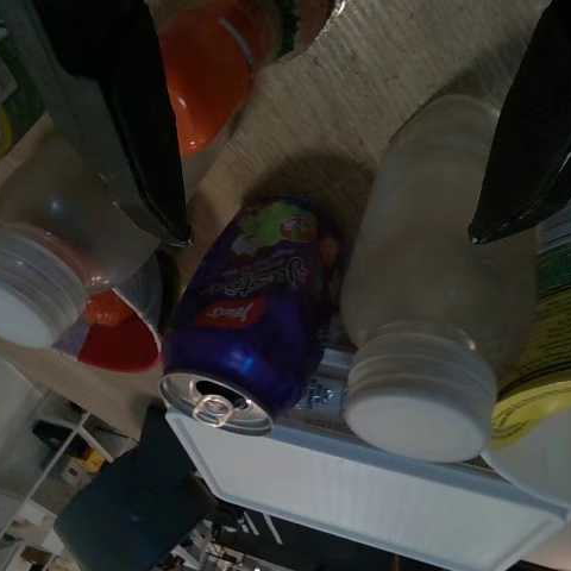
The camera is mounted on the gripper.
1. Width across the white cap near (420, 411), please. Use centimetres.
That'd be about 3.6 centimetres.
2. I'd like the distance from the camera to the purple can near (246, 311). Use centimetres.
Somewhere near 18.2 centimetres.
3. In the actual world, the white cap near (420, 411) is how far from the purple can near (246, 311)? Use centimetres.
8.6 centimetres
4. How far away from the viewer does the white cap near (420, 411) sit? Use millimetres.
Around 114 millimetres.
